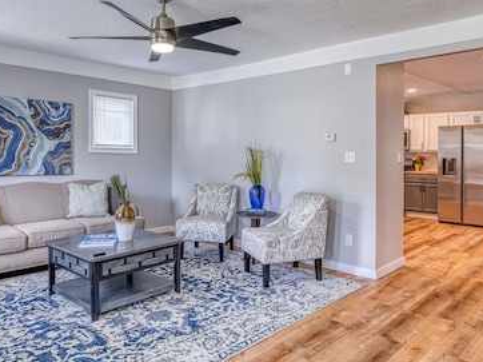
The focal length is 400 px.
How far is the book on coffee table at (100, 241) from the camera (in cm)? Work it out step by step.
Edges: (80, 241), (117, 240)
Real size ≈ 32.8 cm
Size in the image = √((117 - 80)² + (241 - 240)²) = 37 px
Distance from the camera = focal length · real size / size in the image = 400 · 32.8 / 37 = 354.6 cm
